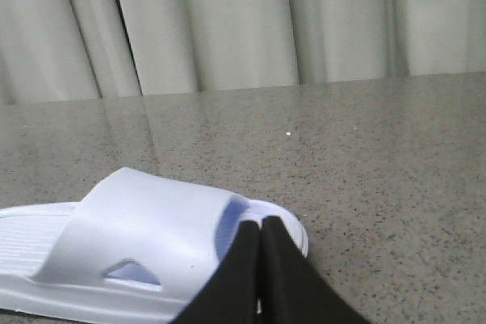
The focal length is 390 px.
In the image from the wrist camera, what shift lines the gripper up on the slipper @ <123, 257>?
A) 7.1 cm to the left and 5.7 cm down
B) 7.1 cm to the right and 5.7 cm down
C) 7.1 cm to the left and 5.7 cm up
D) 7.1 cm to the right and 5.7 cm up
A)

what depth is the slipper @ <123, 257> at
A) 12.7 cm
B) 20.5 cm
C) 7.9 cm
B)

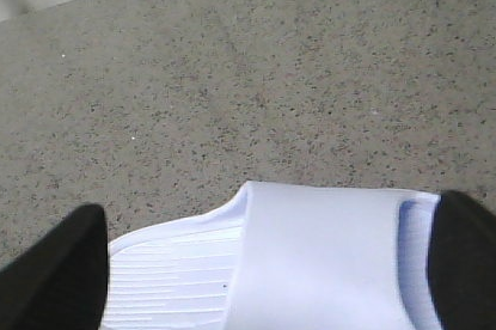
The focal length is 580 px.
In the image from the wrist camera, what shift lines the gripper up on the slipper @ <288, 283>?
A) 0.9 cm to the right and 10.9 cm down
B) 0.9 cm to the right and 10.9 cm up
A)

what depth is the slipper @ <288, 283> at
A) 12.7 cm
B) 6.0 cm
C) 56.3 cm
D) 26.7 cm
D)

